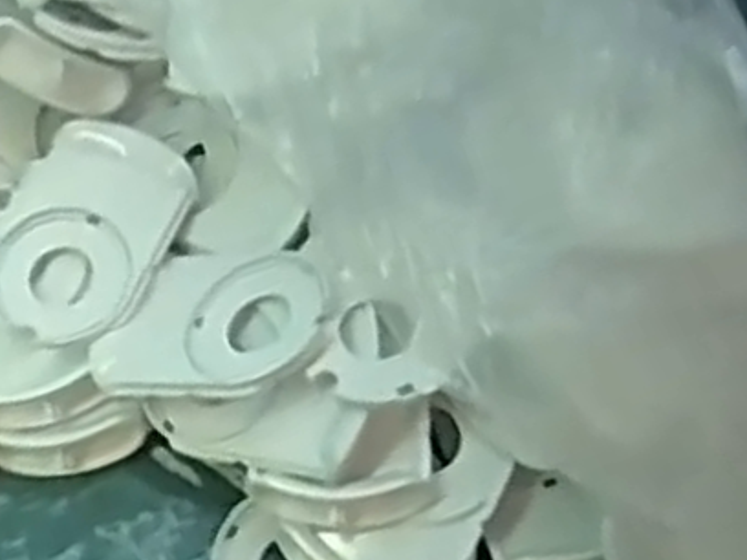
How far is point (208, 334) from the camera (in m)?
0.42
